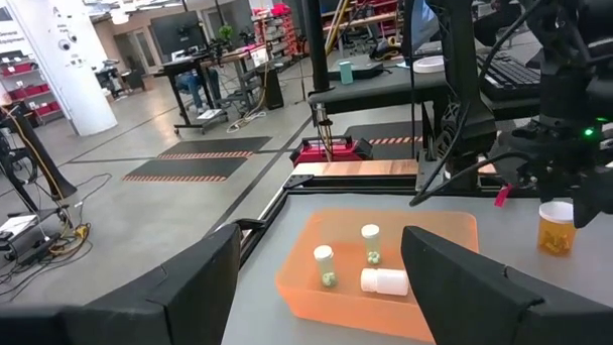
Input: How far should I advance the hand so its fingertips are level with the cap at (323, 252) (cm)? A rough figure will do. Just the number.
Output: 31
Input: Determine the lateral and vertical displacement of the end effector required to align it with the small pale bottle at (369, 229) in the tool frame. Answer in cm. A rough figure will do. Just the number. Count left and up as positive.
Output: -10, -18
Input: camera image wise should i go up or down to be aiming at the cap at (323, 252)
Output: down
